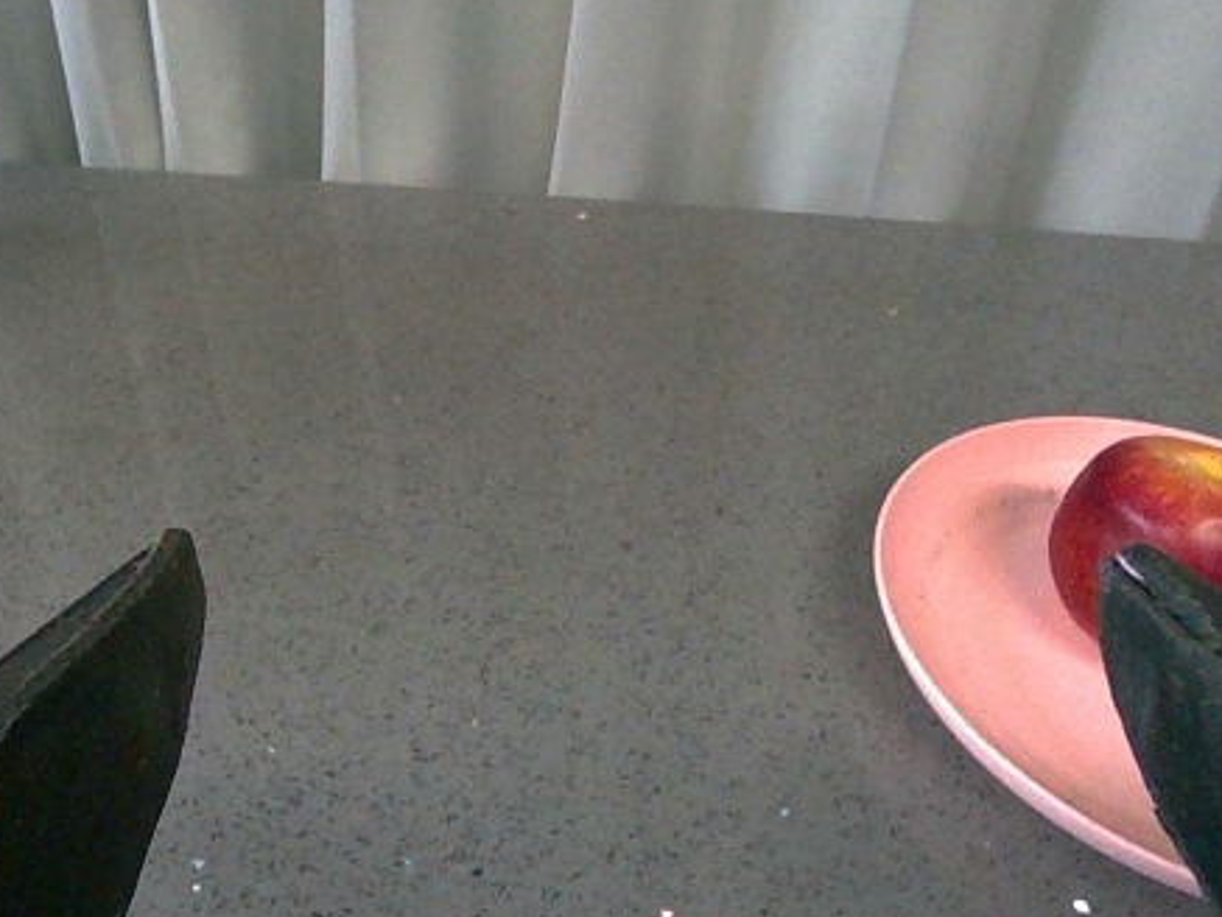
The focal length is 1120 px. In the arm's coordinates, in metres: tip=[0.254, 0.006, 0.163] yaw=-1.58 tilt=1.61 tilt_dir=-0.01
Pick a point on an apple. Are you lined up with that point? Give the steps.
Apple: at (1175, 521)
Spot straight below the gripper: below the image
Gap right in the image ≈ 0.211 m
Gap up in the image ≈ 0.223 m
Image right, in the arm's axes = (cos(yaw), sin(yaw)) = (cos(-1.58), sin(-1.58)) = (-0.009, -1.000)
Image up, in the arm's axes = (-sin(yaw), cos(yaw)) = (1.000, -0.009)
Move = gap right × image right + gap up × image up = 0.211 × (-0.009, -1.000) + 0.223 × (1.000, -0.009) = (0.221, -0.213) m
Target = tip + move = (0.254, 0.006) + (0.221, -0.213) = (0.475, -0.207) m
Distance to move = √(0.221² + (-0.213)²) = 0.307 m
Lined up (within 0.02 m)? 0.307 ≥ 0.02, so no
